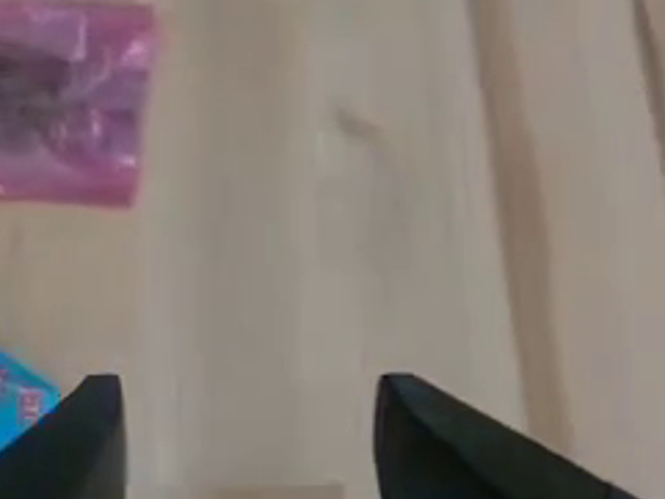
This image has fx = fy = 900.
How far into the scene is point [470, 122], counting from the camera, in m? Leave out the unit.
0.236
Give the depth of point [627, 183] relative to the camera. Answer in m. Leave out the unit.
0.237
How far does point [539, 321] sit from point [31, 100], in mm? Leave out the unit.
136
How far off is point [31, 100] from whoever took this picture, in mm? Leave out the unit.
222
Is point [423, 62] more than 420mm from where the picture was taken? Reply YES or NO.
NO.
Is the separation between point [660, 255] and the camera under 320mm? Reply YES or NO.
YES.
